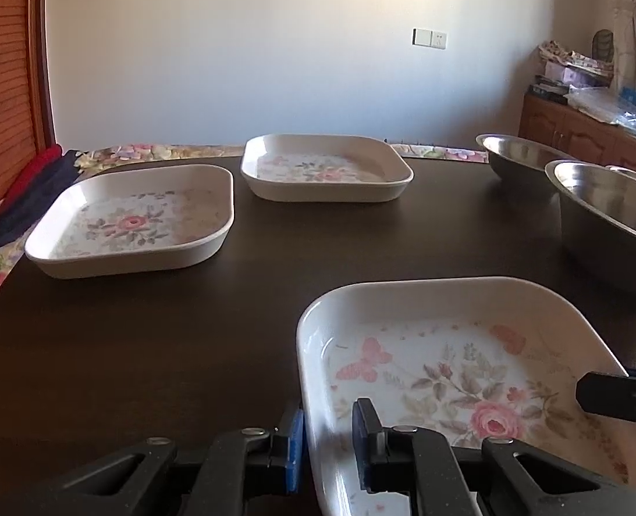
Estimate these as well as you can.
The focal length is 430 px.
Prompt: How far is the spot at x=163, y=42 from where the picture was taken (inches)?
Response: 73.0

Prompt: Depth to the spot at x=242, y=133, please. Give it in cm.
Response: 213.8

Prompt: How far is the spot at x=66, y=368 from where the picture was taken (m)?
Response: 0.186

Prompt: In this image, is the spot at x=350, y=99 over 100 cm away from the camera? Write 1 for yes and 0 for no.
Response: 1

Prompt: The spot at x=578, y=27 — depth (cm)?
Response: 190.8

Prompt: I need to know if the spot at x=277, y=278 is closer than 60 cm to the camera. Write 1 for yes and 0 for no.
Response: 1

